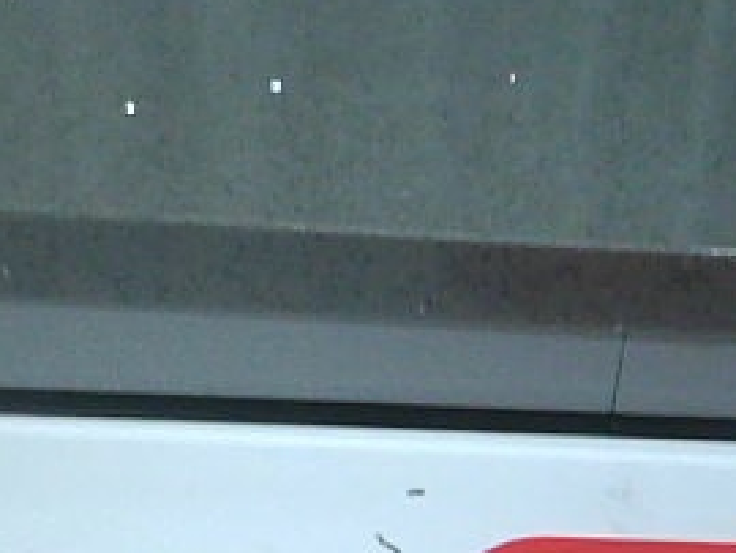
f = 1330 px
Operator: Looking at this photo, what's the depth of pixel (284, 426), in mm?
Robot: 598 mm
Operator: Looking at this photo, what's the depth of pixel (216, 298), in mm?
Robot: 570 mm
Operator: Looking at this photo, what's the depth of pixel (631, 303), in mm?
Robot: 560 mm
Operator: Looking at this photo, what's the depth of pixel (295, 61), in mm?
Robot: 729 mm
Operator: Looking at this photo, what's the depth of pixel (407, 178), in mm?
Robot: 599 mm
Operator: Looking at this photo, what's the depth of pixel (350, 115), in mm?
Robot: 661 mm
